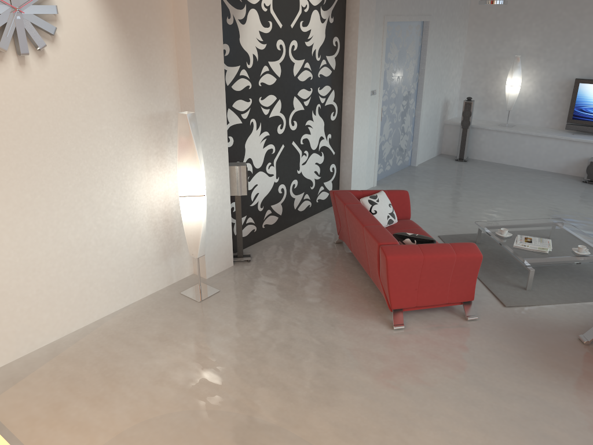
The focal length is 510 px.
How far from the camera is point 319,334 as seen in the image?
14.6 feet

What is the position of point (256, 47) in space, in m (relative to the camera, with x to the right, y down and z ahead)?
(-0.43, -1.85, 5.44)

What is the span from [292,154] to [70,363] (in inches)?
137

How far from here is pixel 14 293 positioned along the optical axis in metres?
3.98

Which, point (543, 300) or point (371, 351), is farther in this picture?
point (543, 300)

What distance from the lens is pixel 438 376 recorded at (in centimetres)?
395

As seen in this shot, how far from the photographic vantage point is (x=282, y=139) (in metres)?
6.14

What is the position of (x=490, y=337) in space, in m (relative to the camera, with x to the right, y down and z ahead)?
(1.67, 0.99, 4.43)

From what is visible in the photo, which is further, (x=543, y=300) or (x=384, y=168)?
(x=384, y=168)

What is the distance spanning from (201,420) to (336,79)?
473 centimetres

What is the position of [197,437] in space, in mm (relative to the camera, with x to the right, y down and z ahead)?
(-652, 1409, 3373)

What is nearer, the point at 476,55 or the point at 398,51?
the point at 398,51

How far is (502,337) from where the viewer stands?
4427 millimetres

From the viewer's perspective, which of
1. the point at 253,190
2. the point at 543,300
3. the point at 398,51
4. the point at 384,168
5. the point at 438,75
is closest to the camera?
the point at 543,300

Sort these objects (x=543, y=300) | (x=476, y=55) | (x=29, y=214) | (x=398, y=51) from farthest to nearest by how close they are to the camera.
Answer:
1. (x=476, y=55)
2. (x=398, y=51)
3. (x=543, y=300)
4. (x=29, y=214)

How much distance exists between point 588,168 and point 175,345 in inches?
289

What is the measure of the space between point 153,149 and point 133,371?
1959mm

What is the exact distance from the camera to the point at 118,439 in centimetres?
335

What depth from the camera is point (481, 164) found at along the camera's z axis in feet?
31.3

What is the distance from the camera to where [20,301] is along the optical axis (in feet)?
13.2

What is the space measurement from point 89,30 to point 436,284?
3549 millimetres

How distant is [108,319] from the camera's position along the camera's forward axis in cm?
466

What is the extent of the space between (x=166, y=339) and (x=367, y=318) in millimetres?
1786
